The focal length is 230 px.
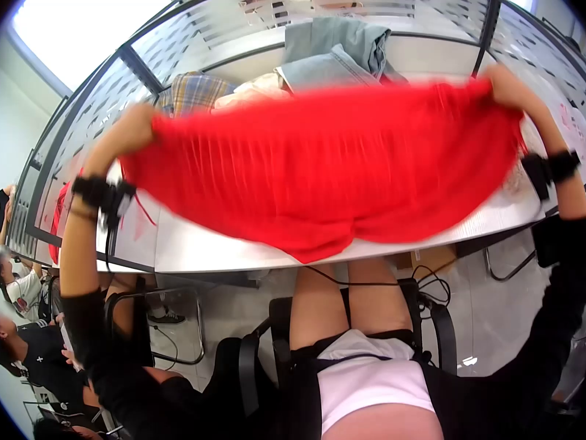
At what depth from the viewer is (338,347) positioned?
42.5 centimetres

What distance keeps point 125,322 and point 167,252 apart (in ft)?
1.643

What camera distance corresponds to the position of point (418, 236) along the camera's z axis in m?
0.348

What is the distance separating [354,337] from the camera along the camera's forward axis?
0.442m

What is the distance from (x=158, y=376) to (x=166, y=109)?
27.26 inches

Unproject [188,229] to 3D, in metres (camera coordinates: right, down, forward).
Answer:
(-0.236, 0.021, 0.472)

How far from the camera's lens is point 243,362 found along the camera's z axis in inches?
17.12

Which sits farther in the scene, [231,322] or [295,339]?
[231,322]

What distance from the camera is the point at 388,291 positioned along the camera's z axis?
1.716 ft

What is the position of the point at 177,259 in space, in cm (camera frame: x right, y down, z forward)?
(-26.2, 8.9, 45.9)

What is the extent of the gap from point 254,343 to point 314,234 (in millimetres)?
316

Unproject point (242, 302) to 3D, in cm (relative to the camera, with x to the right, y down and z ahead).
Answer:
(-26.5, 43.2, 111.0)

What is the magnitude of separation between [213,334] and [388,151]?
1241mm

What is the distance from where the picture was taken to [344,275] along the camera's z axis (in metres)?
0.629

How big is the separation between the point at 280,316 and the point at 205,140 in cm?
53.1

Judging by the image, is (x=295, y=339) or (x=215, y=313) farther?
(x=215, y=313)

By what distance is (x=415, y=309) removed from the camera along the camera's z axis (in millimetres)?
545

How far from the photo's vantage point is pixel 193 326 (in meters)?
1.094

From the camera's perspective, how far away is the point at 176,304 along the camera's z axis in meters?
2.247

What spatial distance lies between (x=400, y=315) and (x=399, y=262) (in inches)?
16.59
